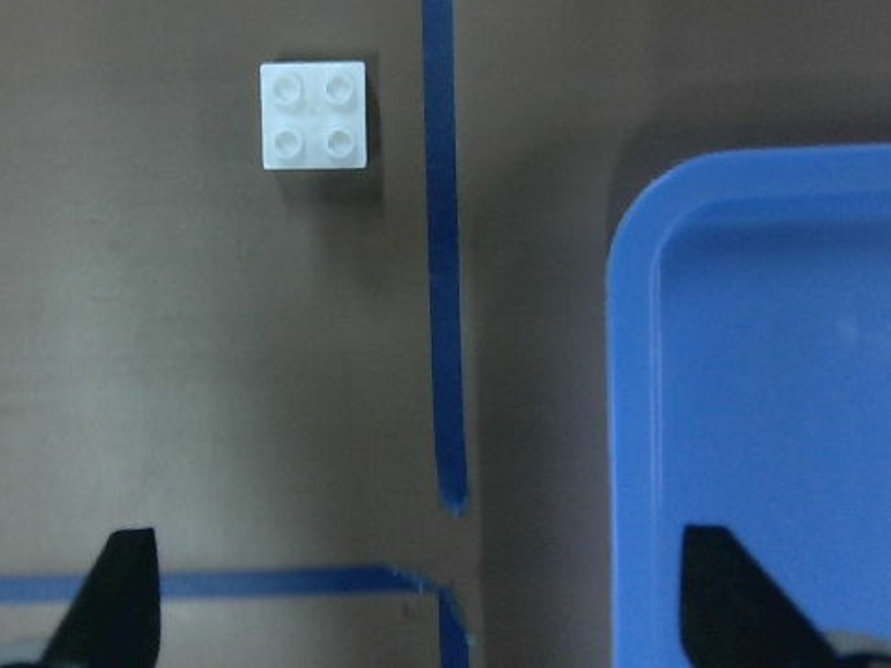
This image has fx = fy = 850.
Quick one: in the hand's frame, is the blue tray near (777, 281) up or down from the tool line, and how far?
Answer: Up: 30 millimeters
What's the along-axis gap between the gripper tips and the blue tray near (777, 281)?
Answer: Approx. 108 millimeters
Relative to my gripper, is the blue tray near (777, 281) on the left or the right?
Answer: Right
